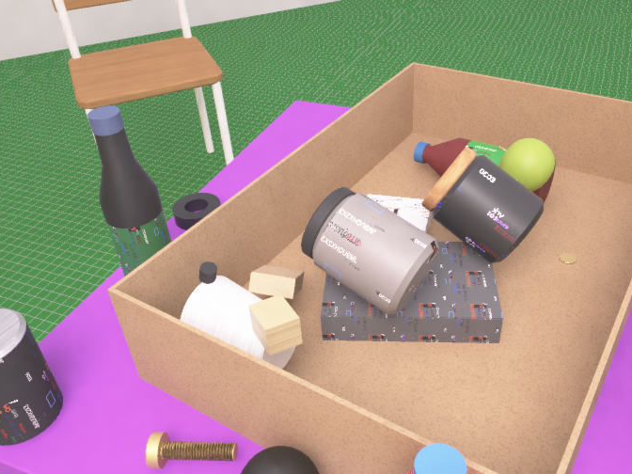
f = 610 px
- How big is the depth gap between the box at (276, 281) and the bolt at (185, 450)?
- Just about 9.6 cm.
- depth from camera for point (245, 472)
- It's 47.1 cm away.
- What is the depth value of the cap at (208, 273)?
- It's roughly 60.1 cm from the lens.
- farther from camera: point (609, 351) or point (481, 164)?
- That's point (481, 164).
